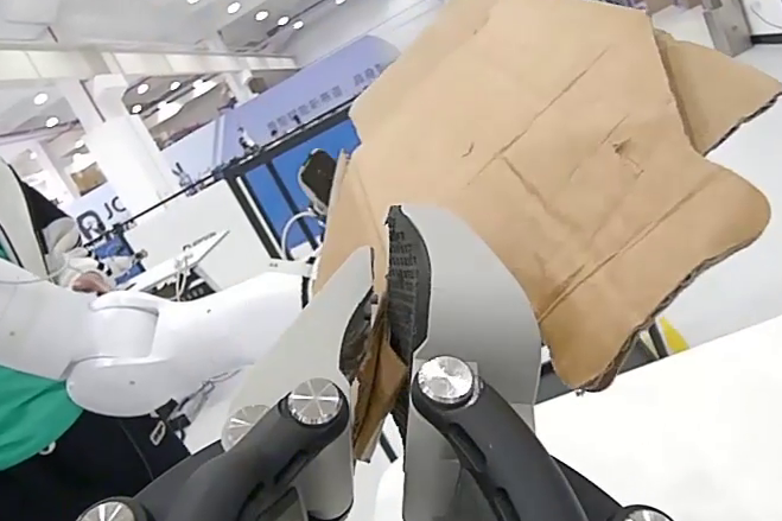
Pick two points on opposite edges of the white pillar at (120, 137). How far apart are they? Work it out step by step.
True size ≈ 54.9 cm
Opposite edges: (90, 152), (145, 126)
Apparent size = sqrt((145 - 90)^2 + (152 - 126)^2) = 61 px
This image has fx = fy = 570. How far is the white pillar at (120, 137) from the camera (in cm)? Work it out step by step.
Depth = focal length * true size / apparent size = 570 * 54.9 / 61 = 513.0 cm
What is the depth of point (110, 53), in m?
5.652
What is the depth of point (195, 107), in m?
5.722
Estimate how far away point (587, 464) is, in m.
0.550
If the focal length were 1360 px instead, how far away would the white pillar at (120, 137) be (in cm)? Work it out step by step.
Depth = focal length * true size / apparent size = 1360 * 54.9 / 61 = 1224.0 cm
